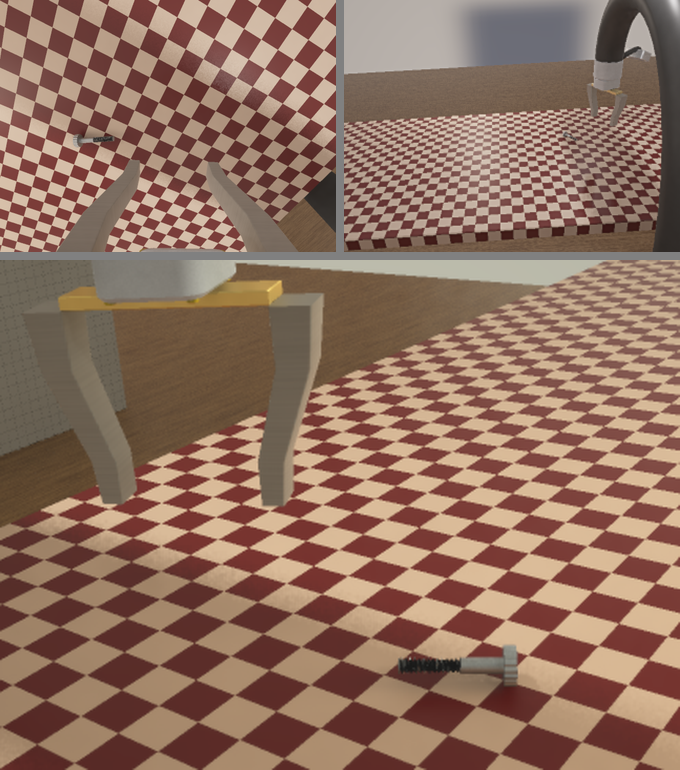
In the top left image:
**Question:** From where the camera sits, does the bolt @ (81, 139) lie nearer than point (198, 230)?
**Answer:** Yes.

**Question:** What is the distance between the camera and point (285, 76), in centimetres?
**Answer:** Depth: 23.8 cm.

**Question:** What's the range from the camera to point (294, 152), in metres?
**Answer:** Estimated at 0.283 m.

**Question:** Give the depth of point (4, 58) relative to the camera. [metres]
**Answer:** Roughly 0.232 m.

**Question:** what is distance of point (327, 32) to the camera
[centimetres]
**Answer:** It's about 21.9 cm away.

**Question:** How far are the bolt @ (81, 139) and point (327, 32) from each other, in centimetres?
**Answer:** About 34.6 cm apart.

